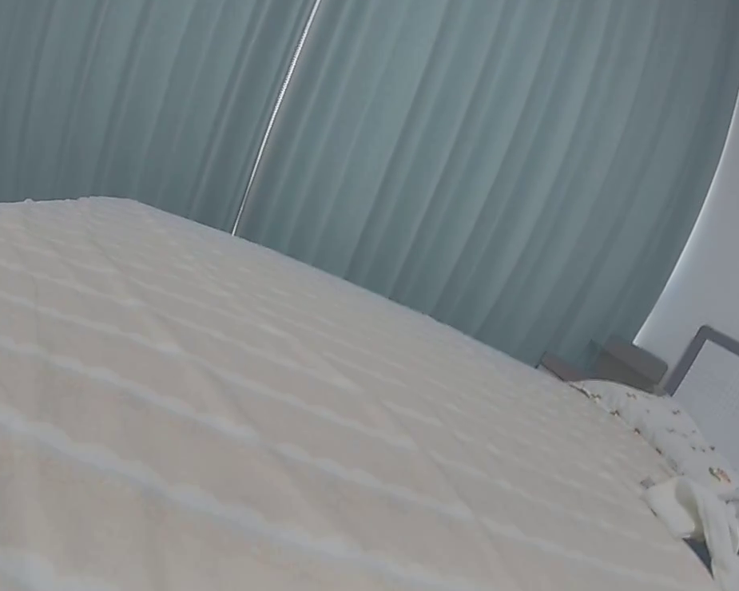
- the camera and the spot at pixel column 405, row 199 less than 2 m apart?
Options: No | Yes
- Yes
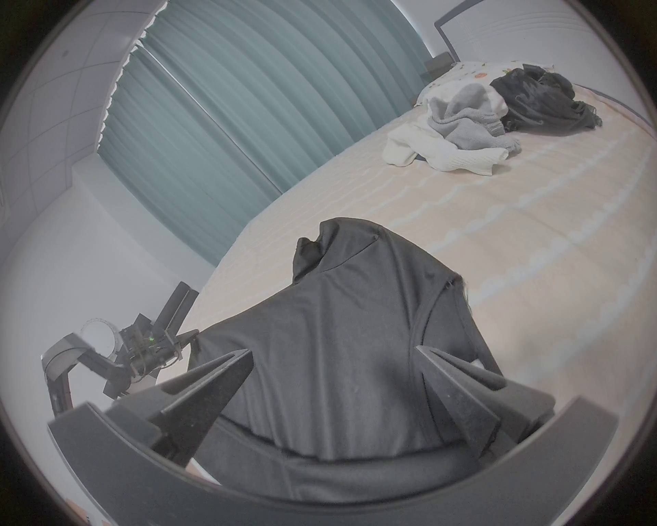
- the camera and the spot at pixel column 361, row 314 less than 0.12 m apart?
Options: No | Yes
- No
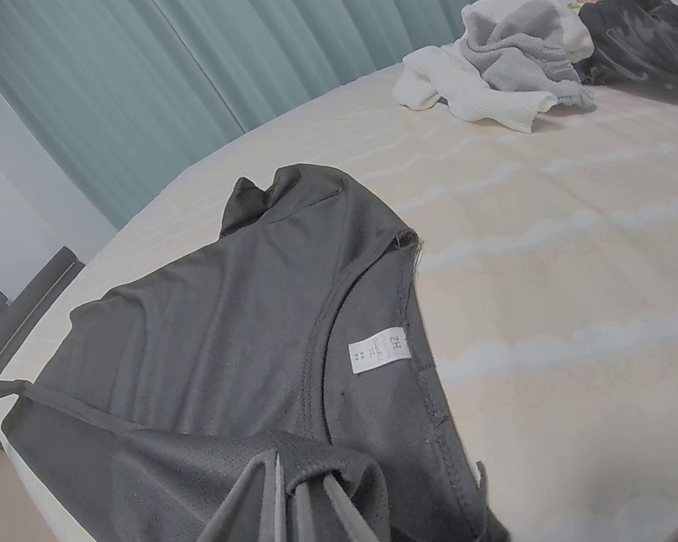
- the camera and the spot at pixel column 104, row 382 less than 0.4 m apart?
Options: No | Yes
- Yes
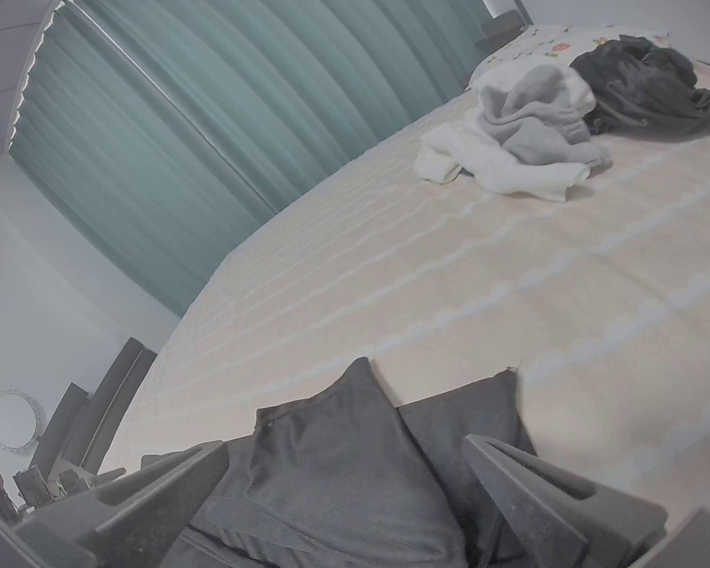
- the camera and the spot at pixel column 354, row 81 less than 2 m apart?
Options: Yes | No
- Yes
